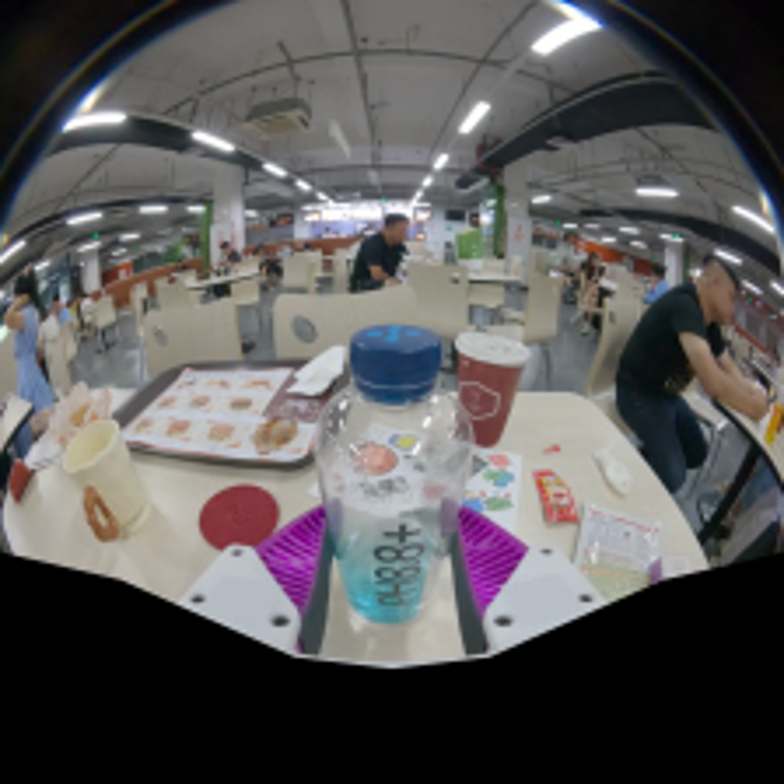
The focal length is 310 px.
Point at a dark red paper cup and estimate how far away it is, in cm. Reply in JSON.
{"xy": [491, 379], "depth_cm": 32.6}
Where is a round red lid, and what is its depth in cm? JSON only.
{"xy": [239, 516], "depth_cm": 26.1}
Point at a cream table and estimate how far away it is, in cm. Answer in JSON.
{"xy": [211, 474], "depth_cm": 31.1}
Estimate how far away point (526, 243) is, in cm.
555.7
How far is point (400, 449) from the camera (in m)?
0.087
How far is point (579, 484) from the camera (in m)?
0.305
